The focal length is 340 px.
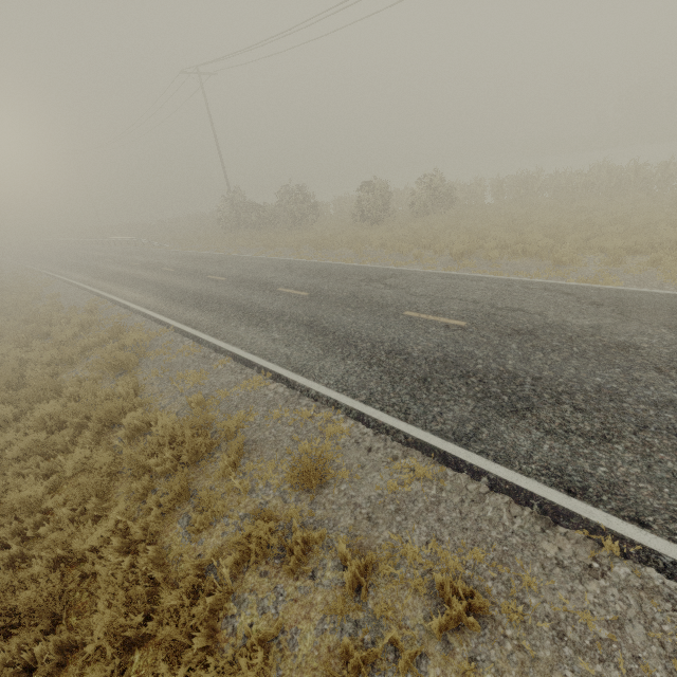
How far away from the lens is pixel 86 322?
547 inches

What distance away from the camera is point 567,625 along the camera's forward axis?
3.32 m

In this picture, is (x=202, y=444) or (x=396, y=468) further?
(x=202, y=444)

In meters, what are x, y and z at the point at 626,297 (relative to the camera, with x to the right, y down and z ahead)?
(7.01, -0.99, 8.23)

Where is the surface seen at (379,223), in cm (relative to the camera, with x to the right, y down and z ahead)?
(268, -755, 2228)

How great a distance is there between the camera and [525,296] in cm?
915

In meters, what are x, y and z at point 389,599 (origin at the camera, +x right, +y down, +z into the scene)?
(0.54, 2.77, 3.59)

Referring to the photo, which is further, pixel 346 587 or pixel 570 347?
pixel 570 347

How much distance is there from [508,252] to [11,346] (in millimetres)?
19160

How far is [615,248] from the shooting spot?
11195 mm

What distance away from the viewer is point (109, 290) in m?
18.7

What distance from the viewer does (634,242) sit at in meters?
11.2

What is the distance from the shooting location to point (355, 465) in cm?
547

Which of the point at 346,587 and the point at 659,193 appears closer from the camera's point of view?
the point at 346,587

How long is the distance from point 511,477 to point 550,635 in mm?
1698

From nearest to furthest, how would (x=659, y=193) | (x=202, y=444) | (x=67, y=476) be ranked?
(x=202, y=444), (x=67, y=476), (x=659, y=193)

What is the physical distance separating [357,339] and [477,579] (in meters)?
5.66

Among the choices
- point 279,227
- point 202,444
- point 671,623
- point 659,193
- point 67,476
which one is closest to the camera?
point 671,623

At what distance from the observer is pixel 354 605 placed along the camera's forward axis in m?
3.78

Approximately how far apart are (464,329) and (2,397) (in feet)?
39.4
